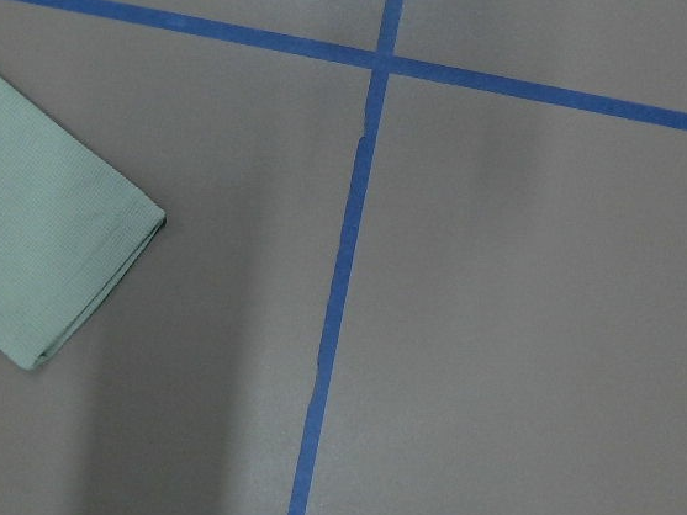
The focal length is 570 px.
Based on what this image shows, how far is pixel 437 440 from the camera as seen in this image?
0.339m

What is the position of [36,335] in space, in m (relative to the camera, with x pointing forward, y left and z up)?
(0.327, 0.176, -0.045)

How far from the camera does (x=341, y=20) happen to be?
326mm

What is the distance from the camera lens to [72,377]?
0.330 metres

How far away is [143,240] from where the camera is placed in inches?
12.87

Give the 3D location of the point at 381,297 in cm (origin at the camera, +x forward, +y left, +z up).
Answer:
(33.4, -2.2, -2.3)

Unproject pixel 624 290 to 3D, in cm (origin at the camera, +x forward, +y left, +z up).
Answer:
(33.8, -16.6, -1.9)

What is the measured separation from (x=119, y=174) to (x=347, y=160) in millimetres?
130

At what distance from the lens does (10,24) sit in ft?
1.054

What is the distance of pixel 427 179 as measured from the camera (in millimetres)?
331

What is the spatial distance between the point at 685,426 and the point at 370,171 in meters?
0.243

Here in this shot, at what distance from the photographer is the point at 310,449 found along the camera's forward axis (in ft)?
1.104

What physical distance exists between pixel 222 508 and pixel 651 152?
1.076ft

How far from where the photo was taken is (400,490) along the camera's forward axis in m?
0.339

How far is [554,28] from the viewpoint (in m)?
0.330

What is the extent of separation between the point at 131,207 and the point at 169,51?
0.092 meters

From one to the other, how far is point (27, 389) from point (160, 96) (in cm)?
18.6

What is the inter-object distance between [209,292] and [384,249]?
10.5cm
